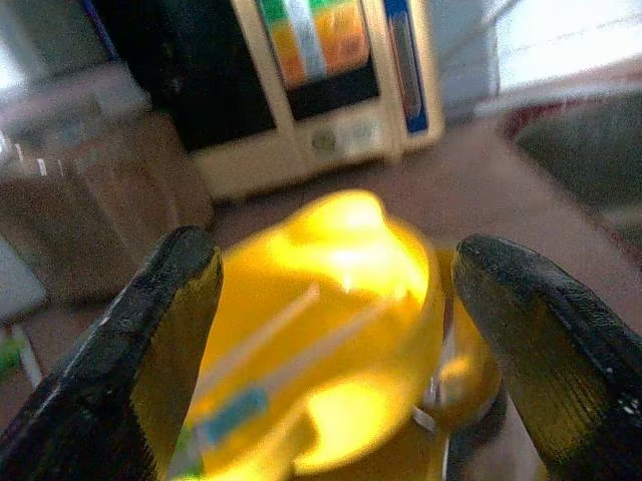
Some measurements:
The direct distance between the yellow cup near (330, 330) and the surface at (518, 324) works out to 4.5 in.
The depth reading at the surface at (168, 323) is 2.7 in.
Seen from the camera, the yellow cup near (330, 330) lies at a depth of 7.2 in.
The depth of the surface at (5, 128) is 9.2 in.
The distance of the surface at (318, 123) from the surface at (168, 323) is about 10.7 in.
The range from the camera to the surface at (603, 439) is 2.3 in.
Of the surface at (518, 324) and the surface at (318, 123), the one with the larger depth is the surface at (318, 123).
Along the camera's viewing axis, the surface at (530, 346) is 2.9 in out.
